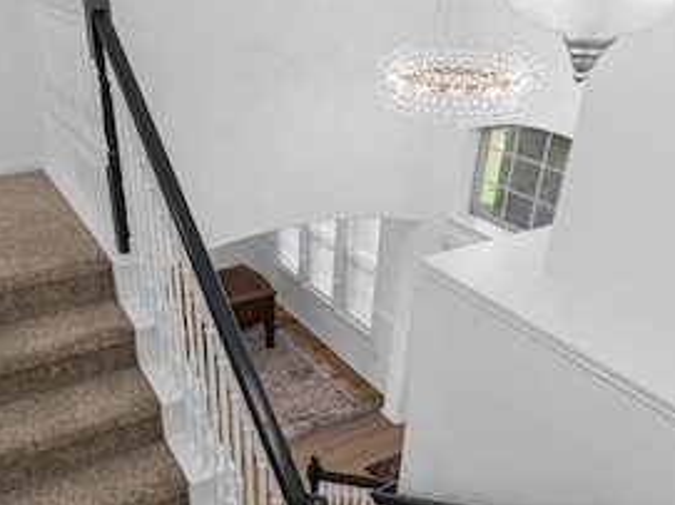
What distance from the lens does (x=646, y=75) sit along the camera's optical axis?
7.12 ft

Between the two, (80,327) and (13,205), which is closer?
(80,327)

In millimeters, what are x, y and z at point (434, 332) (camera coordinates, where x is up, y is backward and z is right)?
(-333, -2846, 381)

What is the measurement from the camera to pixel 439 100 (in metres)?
3.66

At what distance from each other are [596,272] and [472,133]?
3.02 meters

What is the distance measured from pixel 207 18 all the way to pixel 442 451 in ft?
8.41

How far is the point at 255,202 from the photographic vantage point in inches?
175

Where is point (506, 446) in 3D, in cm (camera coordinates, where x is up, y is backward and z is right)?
(-73, -260, 62)

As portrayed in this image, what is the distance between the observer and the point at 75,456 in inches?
83.7

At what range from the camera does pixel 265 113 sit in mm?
4260

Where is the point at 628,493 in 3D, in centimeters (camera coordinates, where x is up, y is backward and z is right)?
(-76, -220, 90)

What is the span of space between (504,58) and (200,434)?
2.80m

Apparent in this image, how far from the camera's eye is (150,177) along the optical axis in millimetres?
2036

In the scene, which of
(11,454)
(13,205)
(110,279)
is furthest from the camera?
(13,205)

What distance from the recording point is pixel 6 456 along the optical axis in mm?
1991

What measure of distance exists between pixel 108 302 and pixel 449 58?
224 cm

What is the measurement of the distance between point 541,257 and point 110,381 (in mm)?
1720

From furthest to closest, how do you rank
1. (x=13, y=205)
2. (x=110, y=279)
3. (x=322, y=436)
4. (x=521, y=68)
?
(x=322, y=436)
(x=521, y=68)
(x=13, y=205)
(x=110, y=279)

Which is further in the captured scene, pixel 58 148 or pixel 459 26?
pixel 459 26

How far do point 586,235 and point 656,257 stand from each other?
271mm

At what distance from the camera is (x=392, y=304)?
6.65 metres

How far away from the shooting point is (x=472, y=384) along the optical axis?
272cm

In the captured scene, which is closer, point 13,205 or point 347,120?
point 13,205
